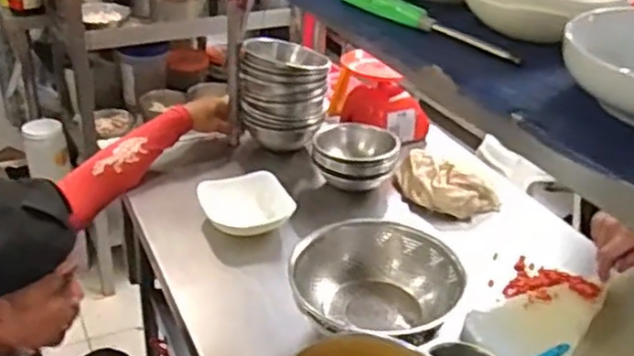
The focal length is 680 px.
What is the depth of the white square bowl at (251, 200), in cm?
118.5
